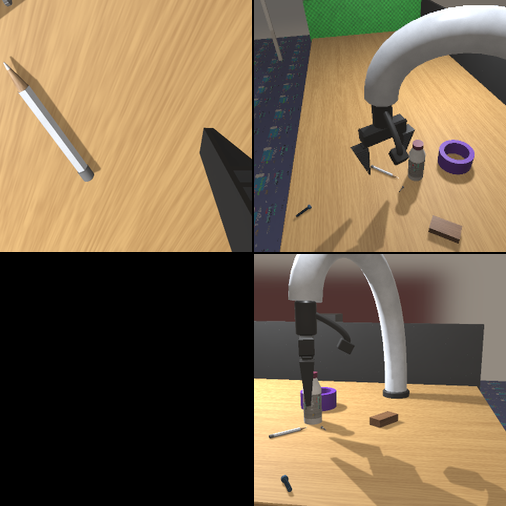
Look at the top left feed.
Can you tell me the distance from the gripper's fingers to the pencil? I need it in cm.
9 cm in a straight line.
